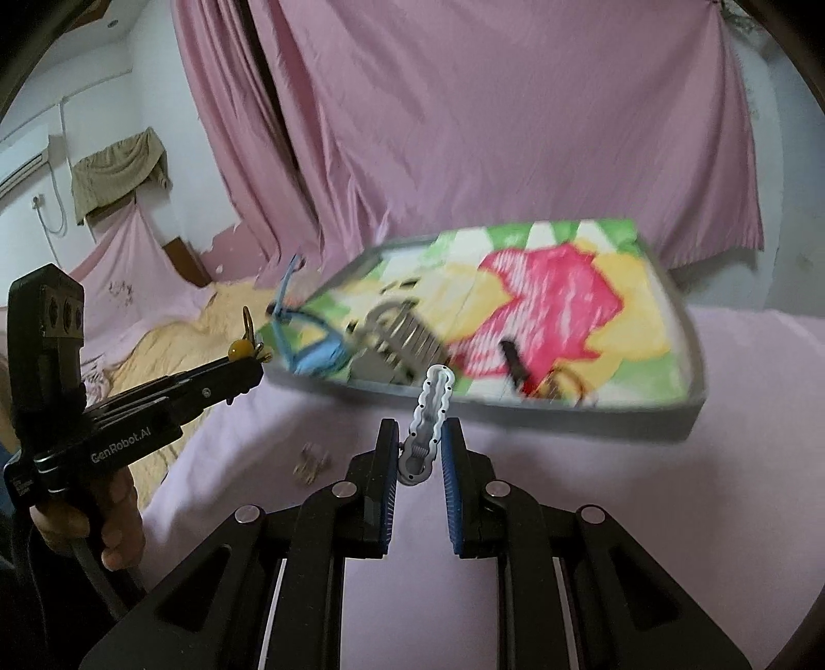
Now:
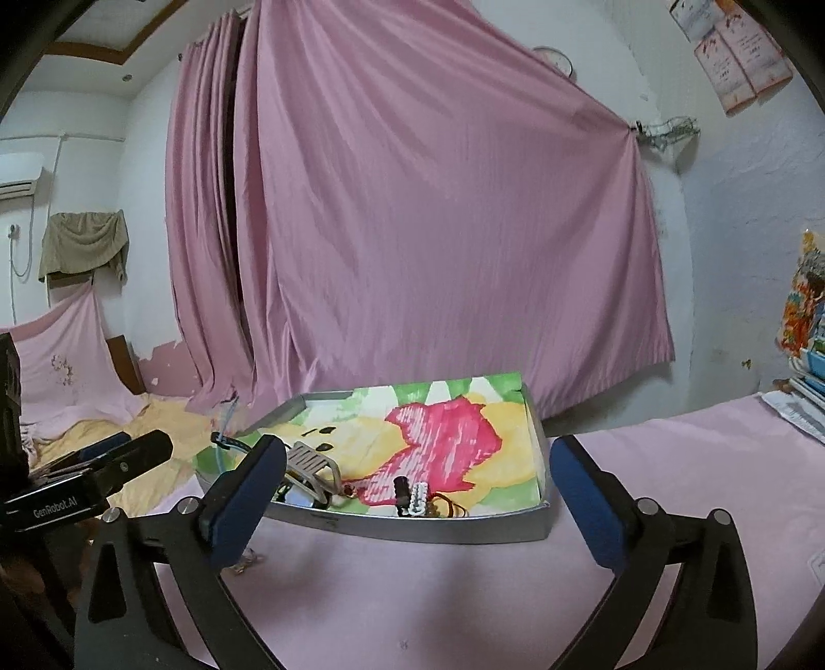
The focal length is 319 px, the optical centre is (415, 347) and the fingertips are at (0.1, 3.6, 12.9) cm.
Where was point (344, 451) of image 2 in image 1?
[434, 305]
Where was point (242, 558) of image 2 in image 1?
[312, 462]
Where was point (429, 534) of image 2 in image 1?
[557, 426]
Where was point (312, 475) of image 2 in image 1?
[400, 340]
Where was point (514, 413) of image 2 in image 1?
[632, 267]
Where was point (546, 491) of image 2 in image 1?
[696, 381]
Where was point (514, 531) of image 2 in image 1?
[658, 430]
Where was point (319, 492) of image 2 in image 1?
[410, 363]
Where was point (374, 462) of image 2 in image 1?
[473, 318]
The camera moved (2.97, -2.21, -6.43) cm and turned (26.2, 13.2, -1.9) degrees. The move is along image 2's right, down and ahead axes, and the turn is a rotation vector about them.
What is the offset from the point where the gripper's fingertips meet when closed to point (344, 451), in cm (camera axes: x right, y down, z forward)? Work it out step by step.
Same point in image 1: (434, 305)
Lens distortion: too large to triangulate
Depth by eye: about 35.6 cm
Right of the camera: about -8.3 cm
Down from the camera: about 12.3 cm
Offset = (right, down, depth) - fingertips = (-8.3, 12.3, 35.6) - (0.1, 3.6, 12.9) = (-8.4, 8.7, 22.7) cm
If I closed now, would that point be between the fingertips? no
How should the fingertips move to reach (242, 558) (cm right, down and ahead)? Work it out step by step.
Same point in image 1: (312, 462)
Lens distortion: too large to triangulate
Depth by eye: about 18.2 cm
Right of the camera: about -13.7 cm
Down from the camera: about 16.7 cm
Offset = (right, down, depth) - fingertips = (-13.7, 16.7, 18.2) - (0.1, 3.6, 12.9) = (-13.8, 13.1, 5.3) cm
If I closed now, would that point be between the fingertips? no
